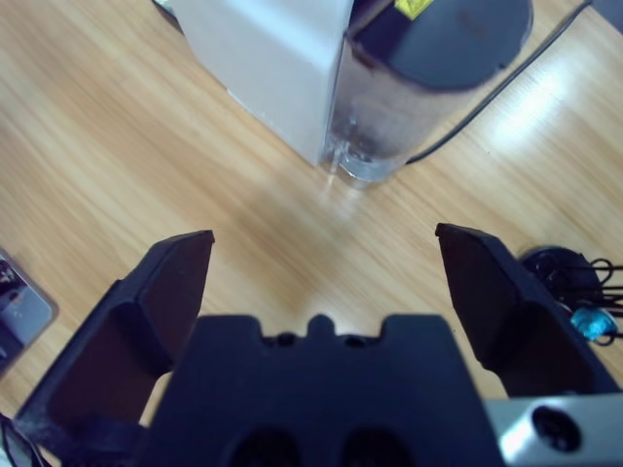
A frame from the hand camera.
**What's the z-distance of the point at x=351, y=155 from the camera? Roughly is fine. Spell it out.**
Twenty-five centimetres.

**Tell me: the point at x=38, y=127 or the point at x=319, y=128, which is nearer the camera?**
The point at x=319, y=128.

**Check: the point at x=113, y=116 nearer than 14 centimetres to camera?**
No.

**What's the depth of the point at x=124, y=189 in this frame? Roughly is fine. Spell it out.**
Twenty-nine centimetres.

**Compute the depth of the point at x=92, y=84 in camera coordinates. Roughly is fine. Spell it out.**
Thirty centimetres.

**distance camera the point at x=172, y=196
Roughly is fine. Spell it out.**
Twenty-nine centimetres.

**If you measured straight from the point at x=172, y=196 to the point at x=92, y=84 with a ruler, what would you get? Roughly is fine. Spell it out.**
Fifteen centimetres.

